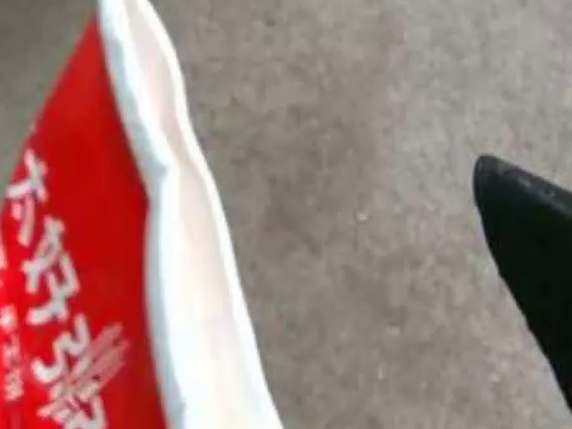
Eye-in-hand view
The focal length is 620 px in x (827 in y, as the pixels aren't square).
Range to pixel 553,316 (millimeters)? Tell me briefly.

Looks like 110 millimeters.

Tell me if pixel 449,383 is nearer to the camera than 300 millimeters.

yep

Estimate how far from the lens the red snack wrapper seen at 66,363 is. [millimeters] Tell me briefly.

Somewhere near 136 millimeters.

